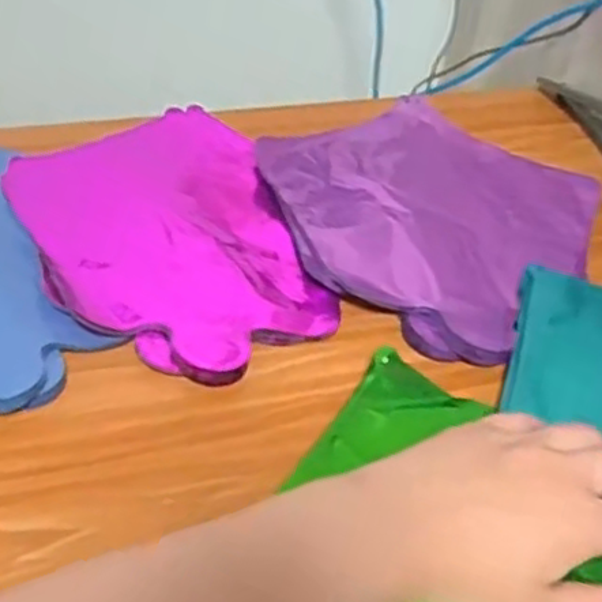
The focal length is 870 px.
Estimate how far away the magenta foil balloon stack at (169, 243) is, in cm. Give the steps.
Endpoints: (114, 134), (233, 381)
Actual span ≈ 17.8 cm
Apparent span = sqrt((233 - 114)^2 + (381 - 134)^2) = 274 px
Depth = focal length * actual span / apparent span = 870 * 17.8 / 274 = 56.5 cm
